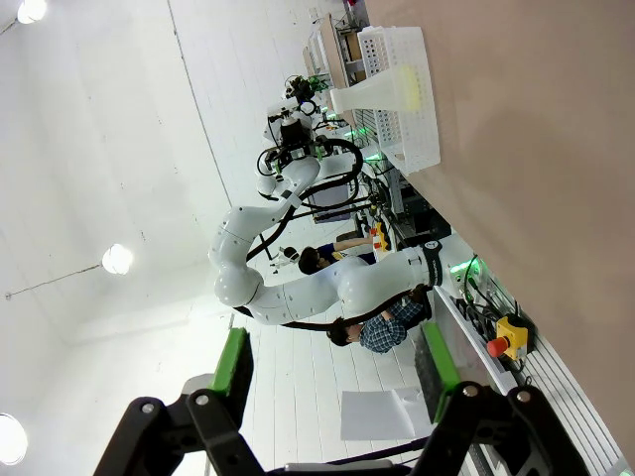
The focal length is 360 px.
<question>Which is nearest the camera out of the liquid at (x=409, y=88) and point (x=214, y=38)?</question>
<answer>liquid at (x=409, y=88)</answer>
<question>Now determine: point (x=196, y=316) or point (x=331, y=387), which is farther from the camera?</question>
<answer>point (x=196, y=316)</answer>
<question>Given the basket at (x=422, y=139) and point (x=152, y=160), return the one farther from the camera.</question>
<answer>point (x=152, y=160)</answer>
